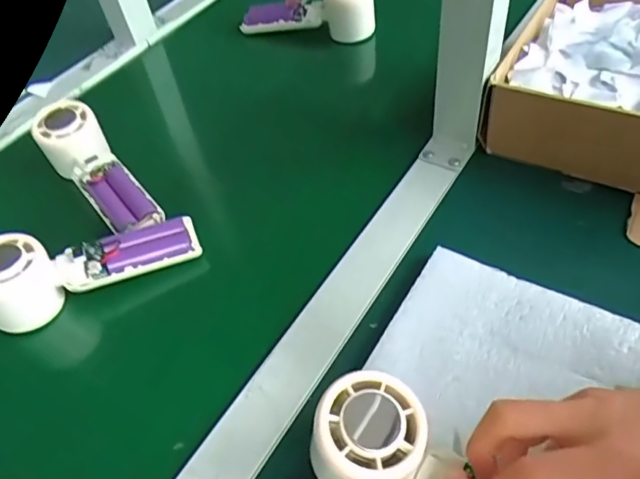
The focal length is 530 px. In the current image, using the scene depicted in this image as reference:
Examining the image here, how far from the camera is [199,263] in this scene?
439 millimetres

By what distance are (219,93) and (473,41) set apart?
16.05 inches

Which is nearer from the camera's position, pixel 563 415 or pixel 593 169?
pixel 563 415

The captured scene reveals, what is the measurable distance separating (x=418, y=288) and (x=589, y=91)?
0.212 meters

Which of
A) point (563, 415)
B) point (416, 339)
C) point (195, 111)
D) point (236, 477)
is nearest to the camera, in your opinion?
point (563, 415)

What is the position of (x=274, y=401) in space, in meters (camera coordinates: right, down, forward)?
(-0.030, 0.105, 0.345)

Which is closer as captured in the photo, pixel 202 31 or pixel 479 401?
pixel 479 401

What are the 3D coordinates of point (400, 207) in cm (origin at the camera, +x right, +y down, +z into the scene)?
(6.8, -2.7, 44.6)

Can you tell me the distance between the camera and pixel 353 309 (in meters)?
0.386

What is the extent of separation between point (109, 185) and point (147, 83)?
28.5 cm

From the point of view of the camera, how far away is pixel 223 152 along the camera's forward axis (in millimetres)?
784

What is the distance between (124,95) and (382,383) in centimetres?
58.1

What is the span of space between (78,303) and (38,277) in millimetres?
43

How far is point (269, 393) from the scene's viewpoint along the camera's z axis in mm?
350

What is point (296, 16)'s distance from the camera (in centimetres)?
63.1

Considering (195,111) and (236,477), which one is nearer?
(236,477)

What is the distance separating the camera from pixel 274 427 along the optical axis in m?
0.332

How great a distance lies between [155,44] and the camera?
2.243 feet

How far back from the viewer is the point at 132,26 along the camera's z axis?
64.8cm

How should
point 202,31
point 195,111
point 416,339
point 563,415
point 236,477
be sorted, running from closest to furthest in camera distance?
point 563,415 < point 236,477 < point 416,339 < point 202,31 < point 195,111

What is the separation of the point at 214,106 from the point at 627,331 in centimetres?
57.8

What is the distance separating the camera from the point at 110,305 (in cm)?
43.9

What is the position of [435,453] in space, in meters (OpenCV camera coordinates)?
(0.062, 0.114, 0.282)
